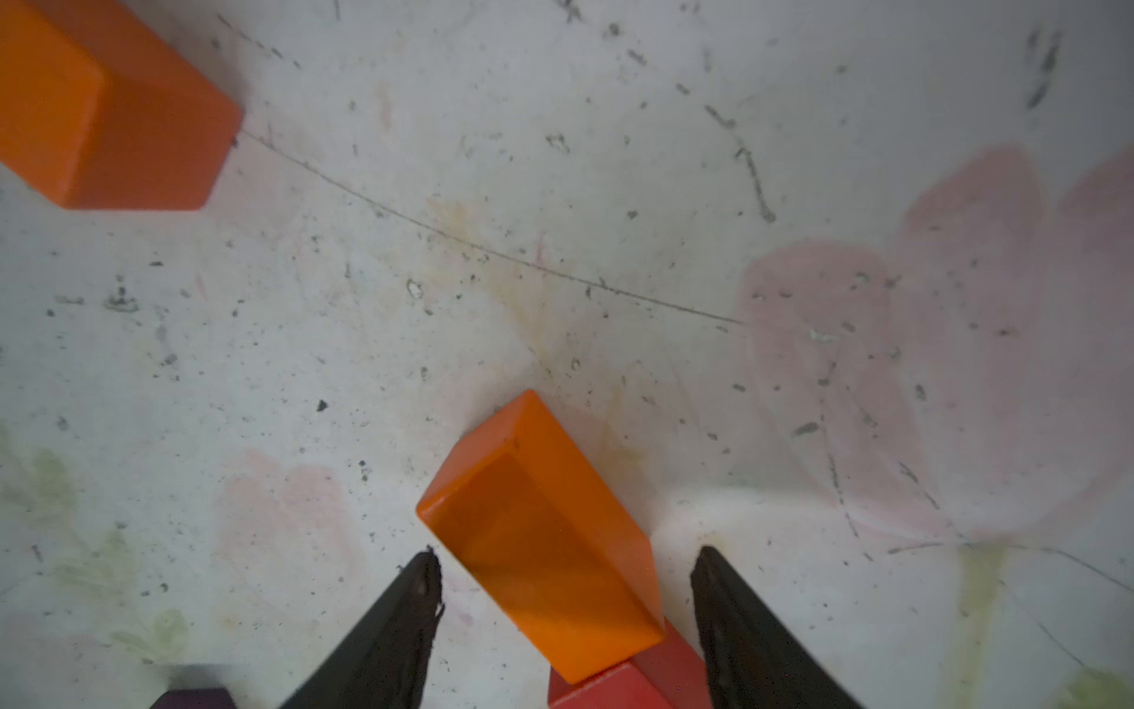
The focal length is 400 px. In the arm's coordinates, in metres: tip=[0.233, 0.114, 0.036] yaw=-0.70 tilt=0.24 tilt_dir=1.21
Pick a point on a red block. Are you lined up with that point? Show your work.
Red block: at (655, 680)
Where the gripper would land: (563, 576)
Offset right in the picture ≈ 0.024 m
Offset up in the picture ≈ -0.032 m
Picture right, in the arm's axes = (cos(yaw), sin(yaw)) = (cos(-0.70), sin(-0.70)) = (0.765, -0.644)
Picture up, in the arm's axes = (-sin(yaw), cos(yaw)) = (0.644, 0.765)
Move = offset right * picture right + offset up * picture up = 0.024 * (0.765, -0.644) + (-0.032) * (0.644, 0.765) = (-0.002, -0.040) m
New position = tip + move = (0.233, 0.114) + (-0.002, -0.040) = (0.231, 0.074) m
Distance to move = sqrt((-0.002)^2 + (-0.040)^2) = 0.040 m
Lined up (within 0.02 m)? 0.040 >= 0.02, so no
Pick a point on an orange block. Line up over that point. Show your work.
Orange block: at (120, 126)
Where the gripper would land: (563, 576)
Offset right in the picture ≈ -0.088 m
Offset up in the picture ≈ 0.092 m
Picture right, in the arm's axes = (cos(yaw), sin(yaw)) = (cos(-0.70), sin(-0.70)) = (0.765, -0.644)
Picture up, in the arm's axes = (-sin(yaw), cos(yaw)) = (0.644, 0.765)
Move = offset right * picture right + offset up * picture up = -0.088 * (0.765, -0.644) + 0.092 * (0.644, 0.765) = (-0.008, 0.127) m
New position = tip + move = (0.233, 0.114) + (-0.008, 0.127) = (0.225, 0.241) m
Distance to move = sqrt((-0.008)^2 + 0.127^2) = 0.127 m
Lined up before moving (within 0.02 m)? 0.127 >= 0.02, so no
